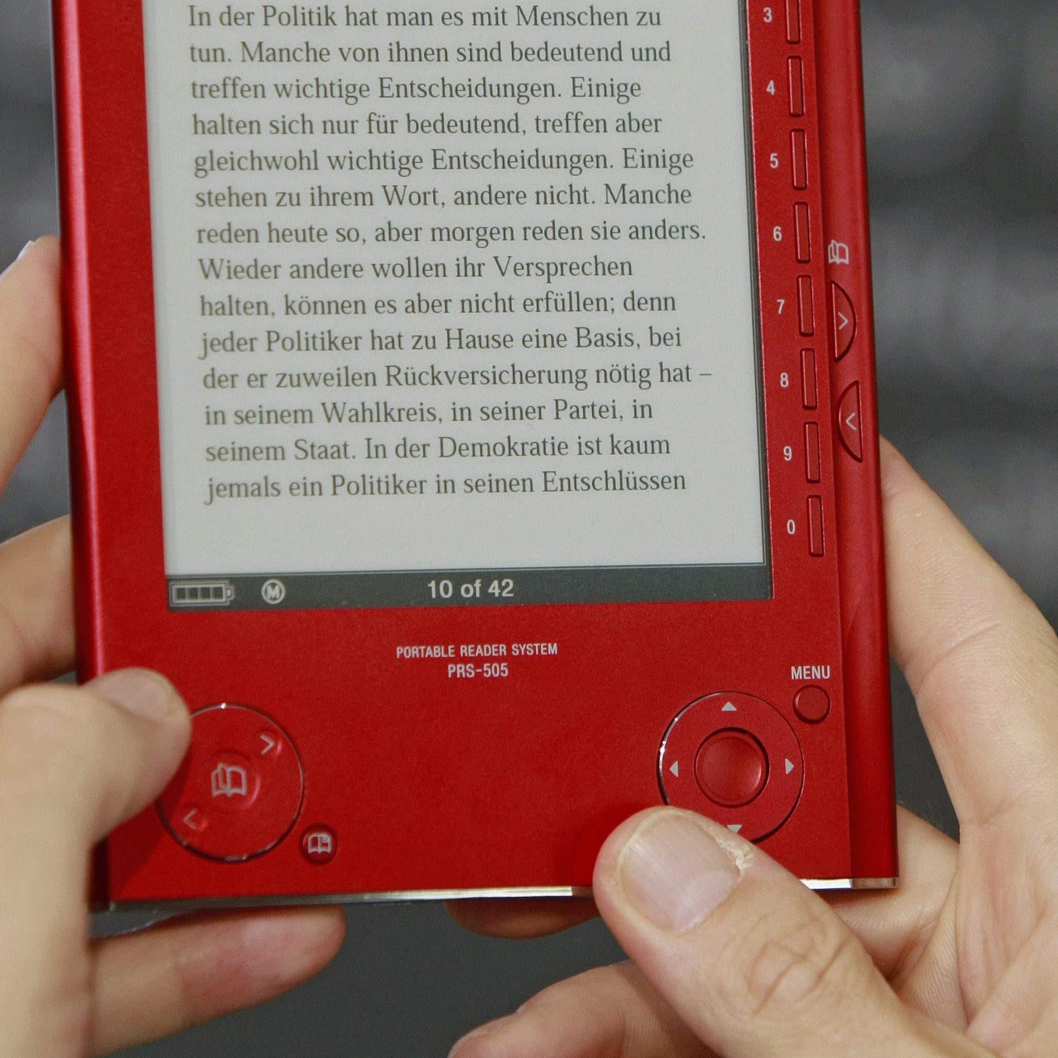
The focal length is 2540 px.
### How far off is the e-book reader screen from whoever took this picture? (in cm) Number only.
36.8

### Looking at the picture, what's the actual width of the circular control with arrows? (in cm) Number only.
2.1

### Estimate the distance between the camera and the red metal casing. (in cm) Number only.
36.6

